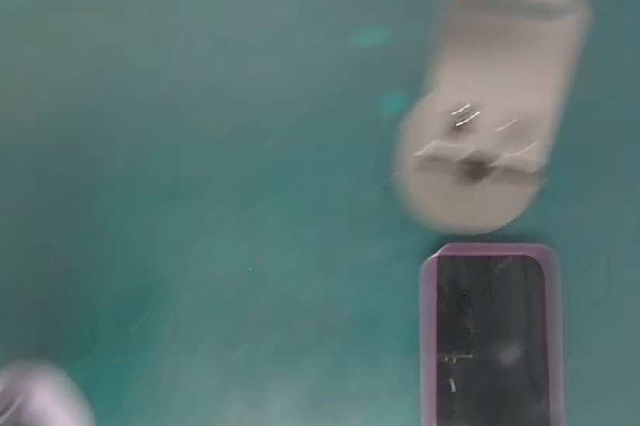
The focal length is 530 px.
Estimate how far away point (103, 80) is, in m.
0.341
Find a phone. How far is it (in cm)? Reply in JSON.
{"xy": [491, 315], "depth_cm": 30.8}
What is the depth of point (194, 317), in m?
0.317
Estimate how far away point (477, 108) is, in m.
0.246
